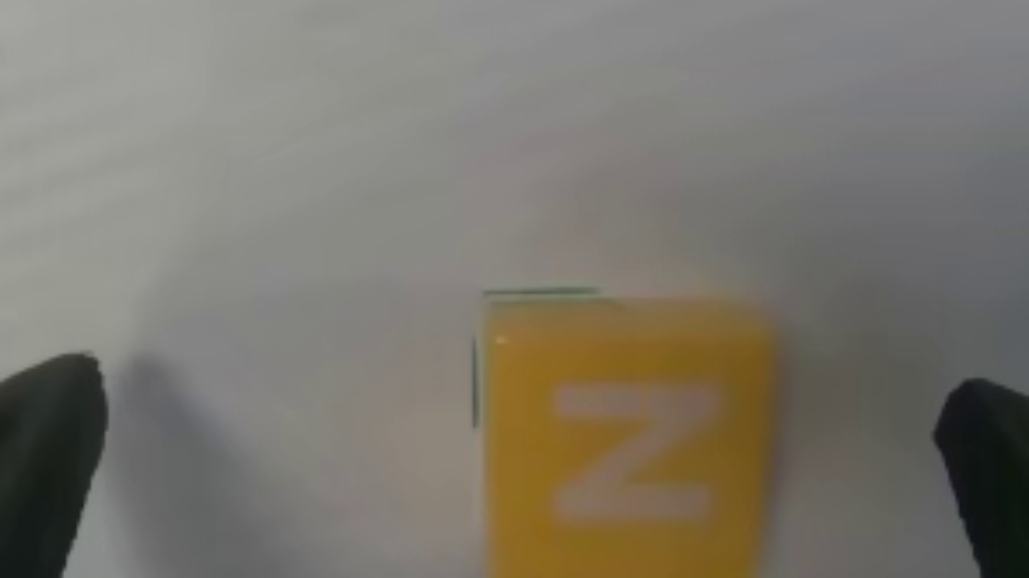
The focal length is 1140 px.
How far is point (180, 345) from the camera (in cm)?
13.0
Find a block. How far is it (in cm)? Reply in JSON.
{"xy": [624, 394], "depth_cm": 11.5}
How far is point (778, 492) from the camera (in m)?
0.135
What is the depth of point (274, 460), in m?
0.134
